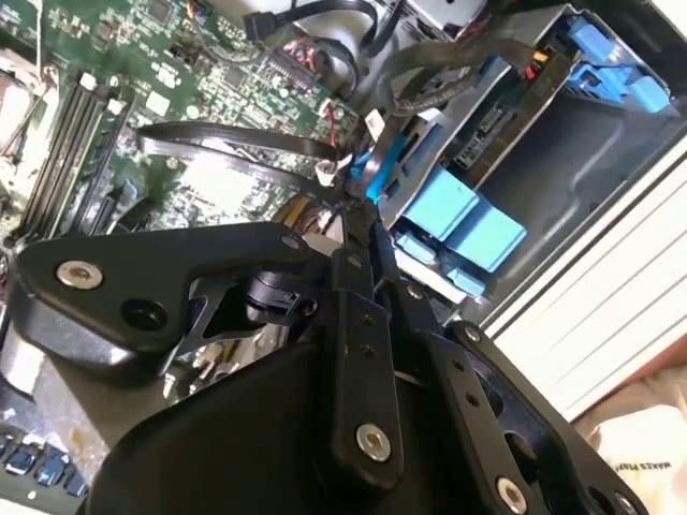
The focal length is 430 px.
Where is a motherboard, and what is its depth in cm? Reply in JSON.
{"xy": [132, 58], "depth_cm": 28.3}
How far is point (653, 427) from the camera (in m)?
0.529
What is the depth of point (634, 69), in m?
0.165
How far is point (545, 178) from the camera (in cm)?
23.1
